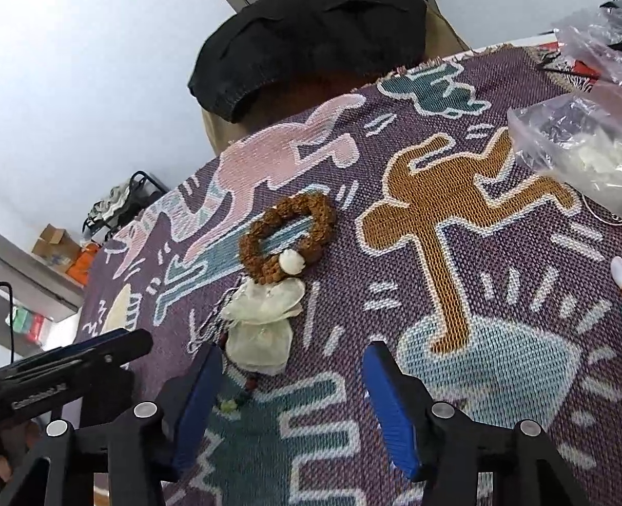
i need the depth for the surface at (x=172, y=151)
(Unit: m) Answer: 1.68 meters
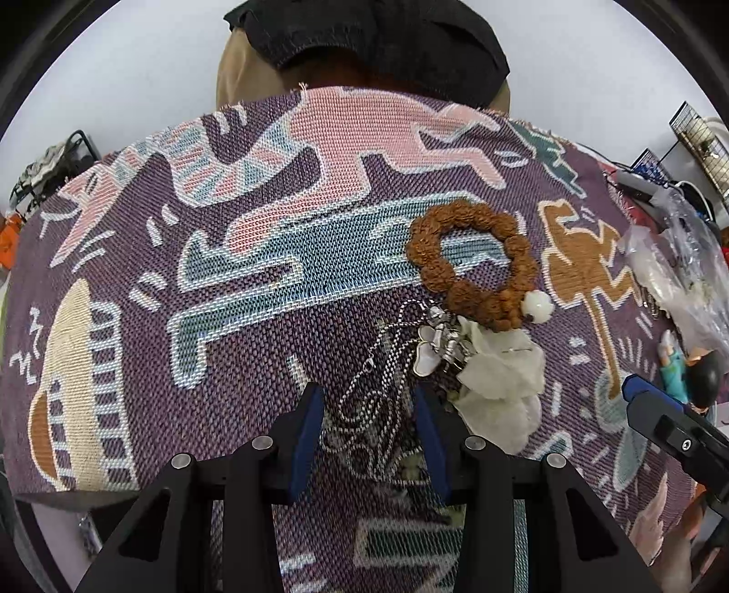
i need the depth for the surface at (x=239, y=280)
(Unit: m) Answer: 0.15 meters
